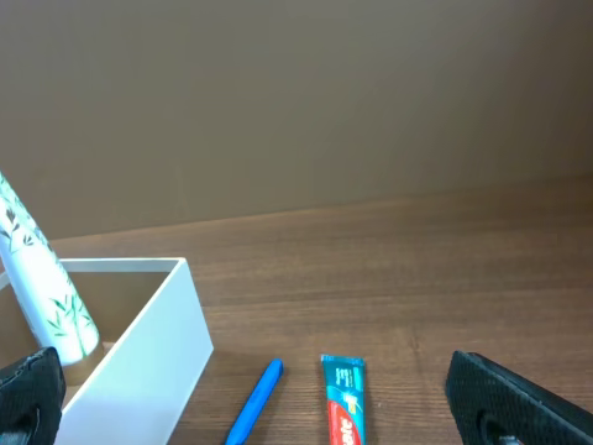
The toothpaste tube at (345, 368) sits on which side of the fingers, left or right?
Right
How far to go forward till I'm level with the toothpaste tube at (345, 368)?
About 169 millimeters
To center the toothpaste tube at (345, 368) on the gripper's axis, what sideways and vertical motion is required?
62 millimeters to the right, 167 millimeters down
